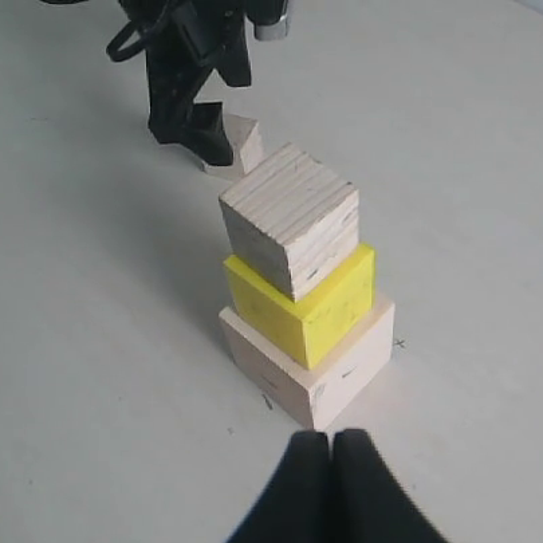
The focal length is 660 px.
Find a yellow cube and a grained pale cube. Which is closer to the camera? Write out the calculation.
Yellow cube: pixel (305, 327), depth ≈ 35.3 cm
Grained pale cube: pixel (290, 215), depth ≈ 31.9 cm
Depths: 31.9 < 35.3
Answer: grained pale cube
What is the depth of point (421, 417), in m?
0.463
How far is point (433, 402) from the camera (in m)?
0.468
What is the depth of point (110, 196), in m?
0.590
